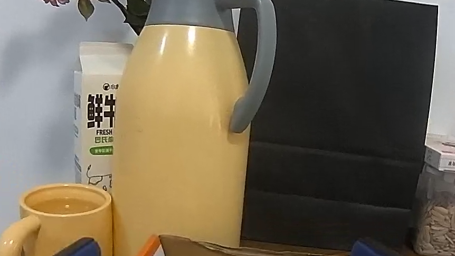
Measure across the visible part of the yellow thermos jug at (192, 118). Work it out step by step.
Real size ≈ 12.7 cm
Opposite edges: (117, 104), (248, 129)
Size in the image = √((248 − 117)² + (129 − 104)²) = 133 px
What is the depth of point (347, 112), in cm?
47.2
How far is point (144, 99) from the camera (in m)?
0.35
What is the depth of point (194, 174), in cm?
35.6
